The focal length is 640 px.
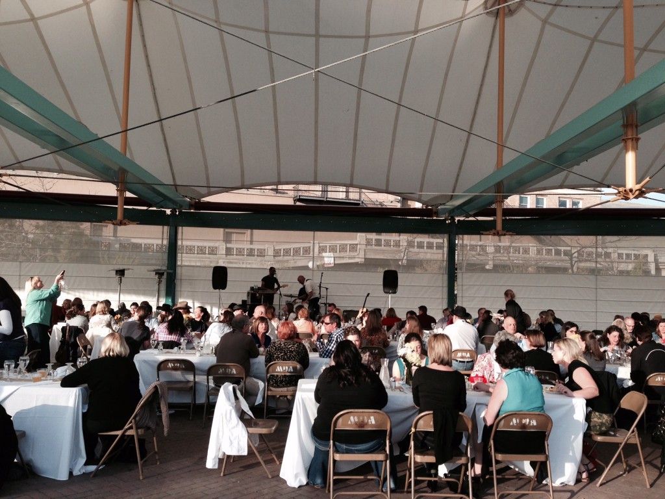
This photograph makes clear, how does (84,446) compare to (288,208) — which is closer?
(84,446)

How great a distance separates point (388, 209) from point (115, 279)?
265 inches

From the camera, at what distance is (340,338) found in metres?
7.29

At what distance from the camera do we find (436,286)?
15719mm

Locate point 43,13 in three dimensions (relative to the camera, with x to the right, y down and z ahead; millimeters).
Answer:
(-4823, -3935, 10703)

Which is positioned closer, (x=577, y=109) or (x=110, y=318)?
(x=110, y=318)

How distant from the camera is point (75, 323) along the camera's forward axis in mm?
9742

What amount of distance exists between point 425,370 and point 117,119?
382 inches

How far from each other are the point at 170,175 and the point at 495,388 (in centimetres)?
1049

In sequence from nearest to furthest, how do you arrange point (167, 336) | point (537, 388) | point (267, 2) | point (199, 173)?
point (537, 388), point (167, 336), point (267, 2), point (199, 173)

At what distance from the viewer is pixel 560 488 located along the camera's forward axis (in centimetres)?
489

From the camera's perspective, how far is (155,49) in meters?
11.5

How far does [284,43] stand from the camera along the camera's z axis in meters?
11.4

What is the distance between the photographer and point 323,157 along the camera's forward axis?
13398mm

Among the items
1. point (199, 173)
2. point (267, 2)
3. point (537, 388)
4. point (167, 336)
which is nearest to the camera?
point (537, 388)

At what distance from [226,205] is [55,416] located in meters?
10.7

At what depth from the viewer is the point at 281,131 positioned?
12828 millimetres

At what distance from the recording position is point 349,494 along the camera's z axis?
4.56 metres

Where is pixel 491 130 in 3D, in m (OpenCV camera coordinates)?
(3.13, -2.35, 12.66)

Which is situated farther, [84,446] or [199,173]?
[199,173]

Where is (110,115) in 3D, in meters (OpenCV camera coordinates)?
(-4.25, -2.56, 12.27)

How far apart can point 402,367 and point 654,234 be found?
12.1 meters

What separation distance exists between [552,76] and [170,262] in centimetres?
936
